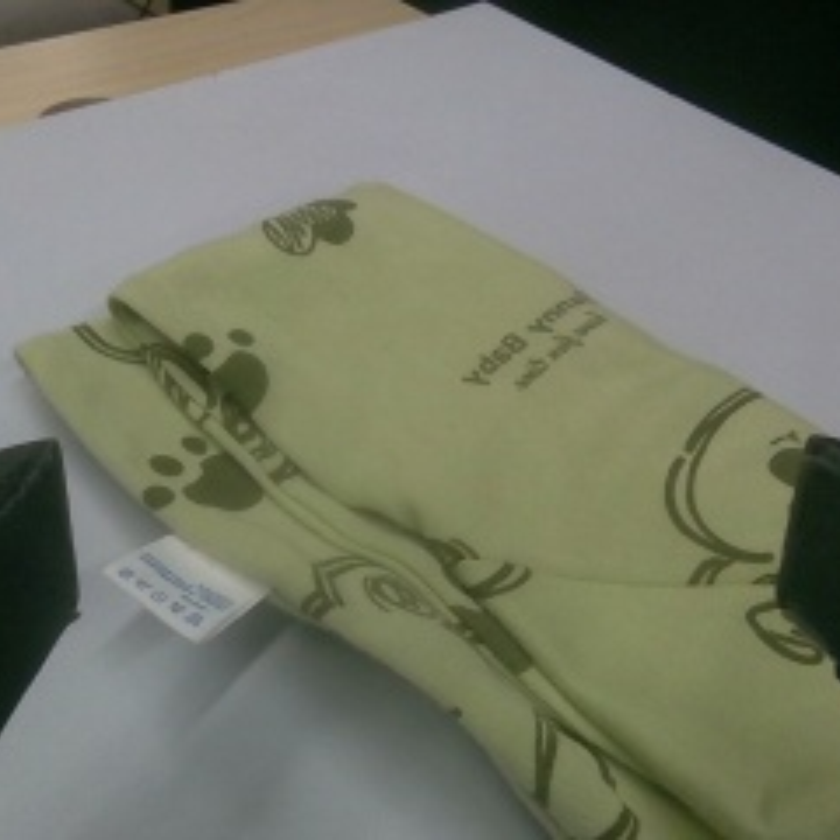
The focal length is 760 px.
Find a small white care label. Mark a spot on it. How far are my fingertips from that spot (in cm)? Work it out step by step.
Where the fingertips would meet: pixel (411, 470), depth ≈ 11.4 cm
Small white care label: pixel (183, 589), depth ≈ 14.6 cm
Forward = object depth - fingertip depth = 14.6 - 11.4 = 3.2 cm
Right of the fingertips ≈ -4.1 cm
Down from the fingertips ≈ 2.5 cm
Distance = √(forward² + right² + down²) = √(3.2² + (-4.1)² + 2.5²) = 5.8 cm
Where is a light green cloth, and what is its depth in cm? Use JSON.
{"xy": [481, 435], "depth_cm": 18.2}
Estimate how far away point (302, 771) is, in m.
0.145
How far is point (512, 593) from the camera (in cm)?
15.6
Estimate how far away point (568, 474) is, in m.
0.174
